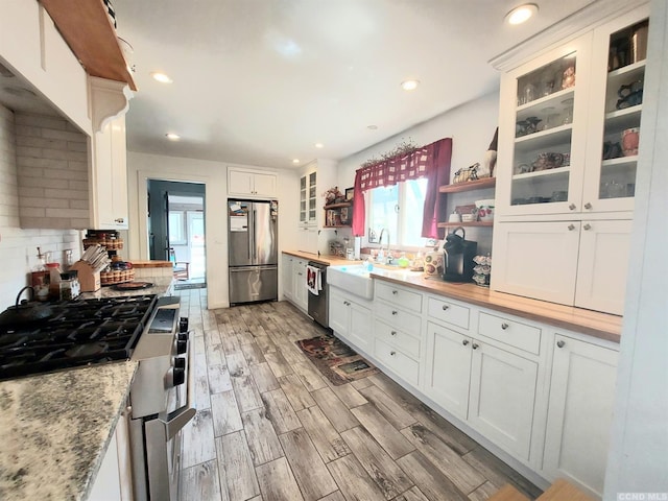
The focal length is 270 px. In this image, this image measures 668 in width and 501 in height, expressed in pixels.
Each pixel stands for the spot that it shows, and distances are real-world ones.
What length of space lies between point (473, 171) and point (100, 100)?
7.89 ft

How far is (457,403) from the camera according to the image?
169 centimetres

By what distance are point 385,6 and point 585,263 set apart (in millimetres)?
1597

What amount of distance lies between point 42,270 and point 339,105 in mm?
2265

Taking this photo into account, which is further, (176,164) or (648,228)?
(176,164)

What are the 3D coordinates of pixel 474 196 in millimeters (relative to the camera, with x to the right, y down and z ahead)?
(1178, -451, 2244)

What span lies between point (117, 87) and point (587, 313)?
2.64 meters

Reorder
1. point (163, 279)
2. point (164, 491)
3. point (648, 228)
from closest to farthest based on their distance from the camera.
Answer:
point (648, 228) → point (164, 491) → point (163, 279)

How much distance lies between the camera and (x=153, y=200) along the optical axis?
5523 mm

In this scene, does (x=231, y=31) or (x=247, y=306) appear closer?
(x=231, y=31)

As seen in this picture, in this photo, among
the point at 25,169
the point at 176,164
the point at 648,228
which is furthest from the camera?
the point at 176,164

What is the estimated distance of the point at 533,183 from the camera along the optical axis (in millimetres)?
1655

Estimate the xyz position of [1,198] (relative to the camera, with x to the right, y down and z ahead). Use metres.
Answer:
(-1.47, -0.23, 1.18)

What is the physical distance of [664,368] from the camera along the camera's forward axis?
59cm

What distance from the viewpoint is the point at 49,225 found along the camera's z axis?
4.44 ft

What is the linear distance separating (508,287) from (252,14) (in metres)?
2.10

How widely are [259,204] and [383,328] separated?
3.10 meters

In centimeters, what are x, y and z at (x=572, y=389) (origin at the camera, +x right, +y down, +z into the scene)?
(107, 63, 120)

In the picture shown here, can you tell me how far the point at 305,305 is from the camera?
12.7 feet

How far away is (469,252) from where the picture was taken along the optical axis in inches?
81.5

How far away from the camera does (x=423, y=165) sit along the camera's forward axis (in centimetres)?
260

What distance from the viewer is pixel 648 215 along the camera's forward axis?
2.00 ft

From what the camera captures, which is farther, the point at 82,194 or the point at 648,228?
the point at 82,194
